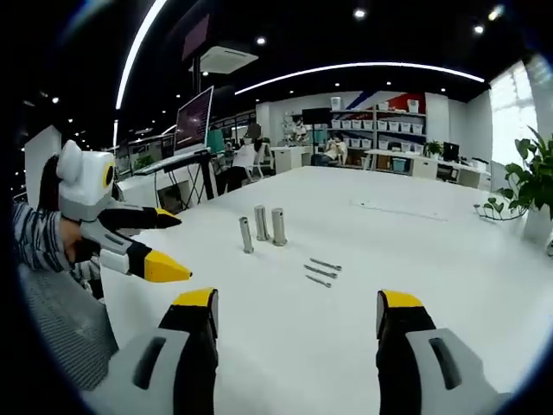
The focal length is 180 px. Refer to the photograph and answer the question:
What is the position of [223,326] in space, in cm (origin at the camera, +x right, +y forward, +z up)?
(-6.9, 15.9, -12.3)

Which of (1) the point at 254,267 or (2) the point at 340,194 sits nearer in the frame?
(1) the point at 254,267

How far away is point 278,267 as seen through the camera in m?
0.25

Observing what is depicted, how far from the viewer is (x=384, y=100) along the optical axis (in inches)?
144.03

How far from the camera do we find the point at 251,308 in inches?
7.27

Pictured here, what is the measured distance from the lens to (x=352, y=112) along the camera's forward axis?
3.90m

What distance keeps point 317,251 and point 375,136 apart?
441.5 centimetres

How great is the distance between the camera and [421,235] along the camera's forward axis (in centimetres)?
29.5

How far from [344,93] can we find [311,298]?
5.38 meters

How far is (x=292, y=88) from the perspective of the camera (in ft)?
15.18

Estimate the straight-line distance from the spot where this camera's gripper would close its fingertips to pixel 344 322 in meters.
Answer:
0.09

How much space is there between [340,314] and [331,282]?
5.2 cm

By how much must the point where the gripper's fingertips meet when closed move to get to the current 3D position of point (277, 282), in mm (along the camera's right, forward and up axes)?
(-17, 98, -30)

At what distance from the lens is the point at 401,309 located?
0.325ft

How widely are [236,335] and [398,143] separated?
186.93 inches

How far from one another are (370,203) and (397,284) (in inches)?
11.48

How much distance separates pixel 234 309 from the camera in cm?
18.2

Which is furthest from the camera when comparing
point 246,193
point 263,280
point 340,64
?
point 340,64

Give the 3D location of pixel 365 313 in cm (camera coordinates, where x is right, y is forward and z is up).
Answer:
(8.7, 16.6, -11.3)

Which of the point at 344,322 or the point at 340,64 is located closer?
the point at 344,322

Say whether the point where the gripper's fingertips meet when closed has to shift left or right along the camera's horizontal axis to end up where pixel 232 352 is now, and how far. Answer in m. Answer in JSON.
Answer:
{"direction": "left", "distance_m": 0.056}

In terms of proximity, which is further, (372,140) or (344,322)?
(372,140)

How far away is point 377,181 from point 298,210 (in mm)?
436

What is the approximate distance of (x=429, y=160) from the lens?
1.90 metres

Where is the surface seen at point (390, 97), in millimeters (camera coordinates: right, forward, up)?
(2700, 3524, 2983)

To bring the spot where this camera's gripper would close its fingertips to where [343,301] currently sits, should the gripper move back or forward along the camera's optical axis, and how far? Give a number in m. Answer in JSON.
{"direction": "forward", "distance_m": 0.062}

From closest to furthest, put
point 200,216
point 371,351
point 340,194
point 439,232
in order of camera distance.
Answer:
1. point 371,351
2. point 439,232
3. point 200,216
4. point 340,194
